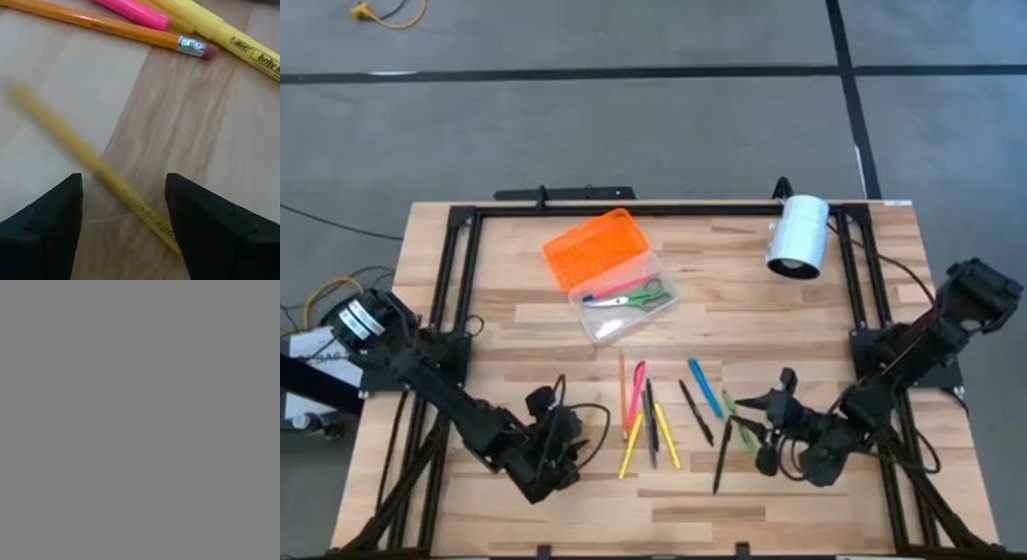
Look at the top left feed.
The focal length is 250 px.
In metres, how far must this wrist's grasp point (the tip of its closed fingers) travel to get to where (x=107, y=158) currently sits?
0.017

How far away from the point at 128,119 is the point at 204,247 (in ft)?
0.220

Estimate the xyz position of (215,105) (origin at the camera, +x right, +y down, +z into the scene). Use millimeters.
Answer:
(37, -17, 133)

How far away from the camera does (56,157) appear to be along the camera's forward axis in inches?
4.43

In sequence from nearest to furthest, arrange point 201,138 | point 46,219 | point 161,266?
point 46,219 → point 161,266 → point 201,138

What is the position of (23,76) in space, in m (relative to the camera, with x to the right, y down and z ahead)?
(-0.061, -0.033, 0.124)

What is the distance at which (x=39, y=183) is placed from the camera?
10.8 cm

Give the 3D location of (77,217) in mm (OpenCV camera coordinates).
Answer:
(-23, 28, 88)

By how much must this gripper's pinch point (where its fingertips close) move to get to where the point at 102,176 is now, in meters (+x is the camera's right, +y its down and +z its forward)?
(-0.012, -0.004, 0.002)

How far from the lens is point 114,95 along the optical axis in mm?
127

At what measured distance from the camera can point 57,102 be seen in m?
0.122

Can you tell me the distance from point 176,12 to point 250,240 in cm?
12.2

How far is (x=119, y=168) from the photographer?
0.377ft

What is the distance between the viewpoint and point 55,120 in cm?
11.8

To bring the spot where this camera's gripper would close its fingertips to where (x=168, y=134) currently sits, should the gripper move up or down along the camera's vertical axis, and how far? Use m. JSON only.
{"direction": "up", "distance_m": 0.023}

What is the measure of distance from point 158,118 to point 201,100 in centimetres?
2.5

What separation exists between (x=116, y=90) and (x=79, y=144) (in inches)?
1.35

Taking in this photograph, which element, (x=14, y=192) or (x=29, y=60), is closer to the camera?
(x=14, y=192)

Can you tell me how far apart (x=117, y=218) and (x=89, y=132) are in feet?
0.138

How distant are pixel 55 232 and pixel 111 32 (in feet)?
0.371

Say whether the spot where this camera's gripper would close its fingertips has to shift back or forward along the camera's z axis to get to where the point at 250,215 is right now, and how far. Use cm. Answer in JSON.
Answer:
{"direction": "back", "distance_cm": 3.7}

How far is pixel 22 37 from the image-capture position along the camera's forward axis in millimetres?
132

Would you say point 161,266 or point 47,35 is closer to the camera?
point 161,266

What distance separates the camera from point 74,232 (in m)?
0.083

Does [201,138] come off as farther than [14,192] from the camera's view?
Yes

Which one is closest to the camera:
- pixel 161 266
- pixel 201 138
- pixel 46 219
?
pixel 46 219

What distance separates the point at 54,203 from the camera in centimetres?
7.3
